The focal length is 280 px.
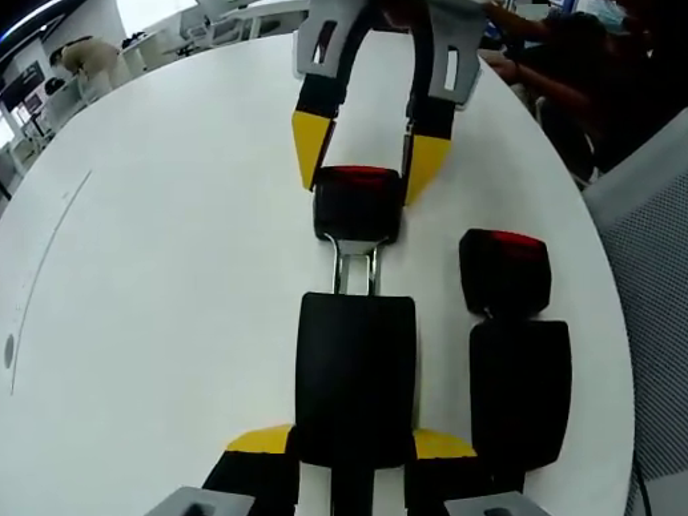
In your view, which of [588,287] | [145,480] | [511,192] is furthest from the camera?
[511,192]

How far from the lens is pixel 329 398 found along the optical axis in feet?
0.33

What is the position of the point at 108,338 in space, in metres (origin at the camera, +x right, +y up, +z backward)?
(-0.163, -0.049, -0.137)

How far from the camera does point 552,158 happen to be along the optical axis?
8.99 inches

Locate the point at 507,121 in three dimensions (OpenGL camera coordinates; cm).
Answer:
(18.4, 16.3, -25.6)

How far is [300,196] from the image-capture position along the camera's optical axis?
0.618 feet

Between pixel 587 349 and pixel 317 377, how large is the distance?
0.588 feet

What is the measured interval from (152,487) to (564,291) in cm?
29.6

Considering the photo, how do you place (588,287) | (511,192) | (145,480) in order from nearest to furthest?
(145,480) < (588,287) < (511,192)

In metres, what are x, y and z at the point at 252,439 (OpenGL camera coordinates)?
(-0.034, -0.064, -0.082)

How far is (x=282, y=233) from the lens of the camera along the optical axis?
0.17 m

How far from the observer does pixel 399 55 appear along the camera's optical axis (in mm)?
344

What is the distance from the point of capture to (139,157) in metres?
0.23

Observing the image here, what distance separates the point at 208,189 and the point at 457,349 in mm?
204

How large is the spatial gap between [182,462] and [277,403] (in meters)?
0.07

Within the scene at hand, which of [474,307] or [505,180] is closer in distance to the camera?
[474,307]

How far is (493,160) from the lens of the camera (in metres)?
0.21

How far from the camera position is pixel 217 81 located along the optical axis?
31.1 cm

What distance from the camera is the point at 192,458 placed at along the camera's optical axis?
0.11 meters

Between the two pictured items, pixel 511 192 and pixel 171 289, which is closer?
pixel 171 289

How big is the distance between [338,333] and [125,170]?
0.29 metres

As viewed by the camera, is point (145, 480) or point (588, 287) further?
point (588, 287)

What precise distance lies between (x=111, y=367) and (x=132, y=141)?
274 mm
